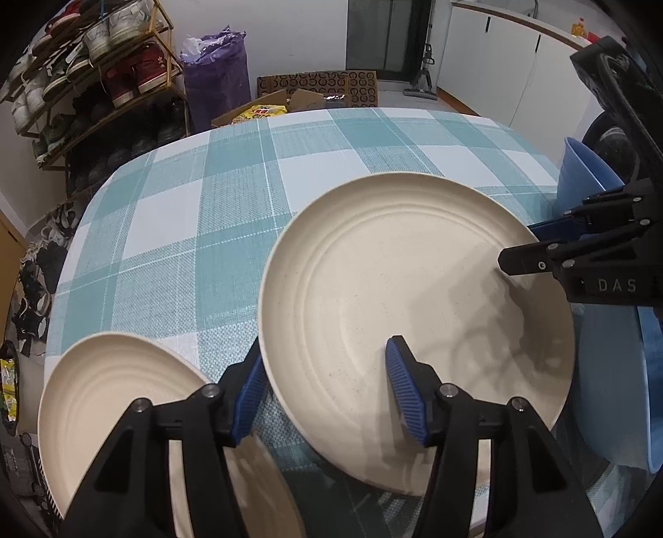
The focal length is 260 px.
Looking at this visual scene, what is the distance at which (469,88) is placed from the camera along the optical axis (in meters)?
1.142

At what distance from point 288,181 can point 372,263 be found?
0.350ft

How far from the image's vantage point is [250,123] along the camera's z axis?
264 millimetres

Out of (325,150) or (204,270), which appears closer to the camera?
(204,270)

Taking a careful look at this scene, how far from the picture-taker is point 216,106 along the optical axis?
1.843ft

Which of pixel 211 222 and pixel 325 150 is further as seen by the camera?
pixel 325 150

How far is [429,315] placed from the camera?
0.460 feet

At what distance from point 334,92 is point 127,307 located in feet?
3.368

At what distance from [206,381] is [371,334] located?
0.288 ft

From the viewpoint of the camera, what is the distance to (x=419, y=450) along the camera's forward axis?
0.101 metres

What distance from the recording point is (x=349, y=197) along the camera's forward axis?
15.6cm

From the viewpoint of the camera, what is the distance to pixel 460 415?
6.2cm

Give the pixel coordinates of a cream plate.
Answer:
[111, 392]

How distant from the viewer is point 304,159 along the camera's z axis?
0.219 meters

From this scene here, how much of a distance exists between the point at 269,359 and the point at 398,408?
0.232 feet

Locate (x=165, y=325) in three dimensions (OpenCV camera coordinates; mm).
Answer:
(-104, 32, 135)

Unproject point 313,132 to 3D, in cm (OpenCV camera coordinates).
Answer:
(-1.8, -15.7, 24.9)

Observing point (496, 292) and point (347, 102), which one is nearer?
point (496, 292)
